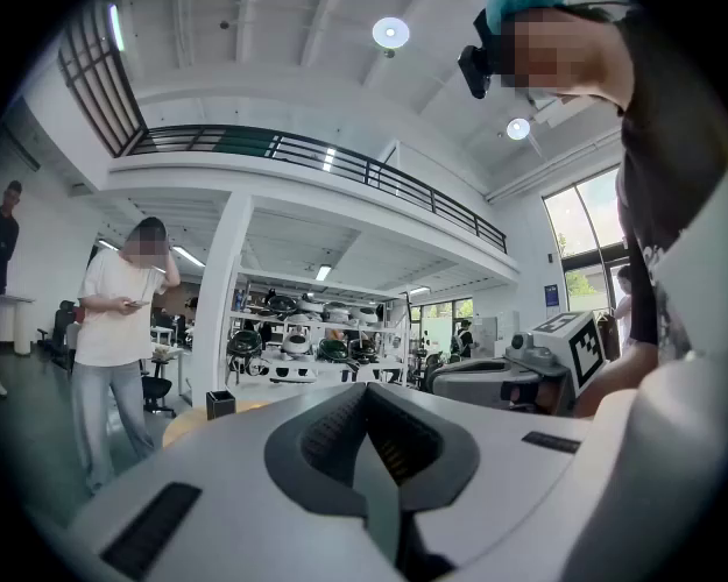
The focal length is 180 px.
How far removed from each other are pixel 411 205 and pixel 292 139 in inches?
78.97

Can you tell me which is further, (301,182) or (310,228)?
(310,228)

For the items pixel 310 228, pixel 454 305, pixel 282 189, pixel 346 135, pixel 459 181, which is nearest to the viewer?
pixel 282 189

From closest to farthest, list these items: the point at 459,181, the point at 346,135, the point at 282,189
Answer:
the point at 282,189, the point at 346,135, the point at 459,181

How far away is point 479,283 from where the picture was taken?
14.496ft

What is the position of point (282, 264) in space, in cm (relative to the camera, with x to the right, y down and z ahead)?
(-207.9, -67.5, 423.5)

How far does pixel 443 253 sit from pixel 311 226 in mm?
2083

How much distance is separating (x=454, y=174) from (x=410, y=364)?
5367mm

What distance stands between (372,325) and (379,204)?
1.49m

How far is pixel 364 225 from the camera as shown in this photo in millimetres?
2062

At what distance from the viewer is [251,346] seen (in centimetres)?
148.7

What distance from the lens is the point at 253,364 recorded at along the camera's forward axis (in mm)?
1395

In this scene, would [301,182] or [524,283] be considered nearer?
[301,182]

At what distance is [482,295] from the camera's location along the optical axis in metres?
4.33

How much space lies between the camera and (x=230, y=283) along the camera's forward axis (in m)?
1.44

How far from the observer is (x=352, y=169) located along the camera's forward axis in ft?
7.47

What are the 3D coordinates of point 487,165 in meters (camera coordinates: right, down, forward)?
(3.299, -3.373, 3.565)

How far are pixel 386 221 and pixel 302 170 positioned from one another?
3.783 ft

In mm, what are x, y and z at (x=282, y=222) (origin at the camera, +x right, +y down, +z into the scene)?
(-1260, -1060, 2489)

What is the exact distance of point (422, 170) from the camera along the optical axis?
3.21 meters

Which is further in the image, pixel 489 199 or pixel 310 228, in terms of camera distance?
pixel 489 199

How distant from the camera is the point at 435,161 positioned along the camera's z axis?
335.4 cm

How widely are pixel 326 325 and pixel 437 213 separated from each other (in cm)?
265.4
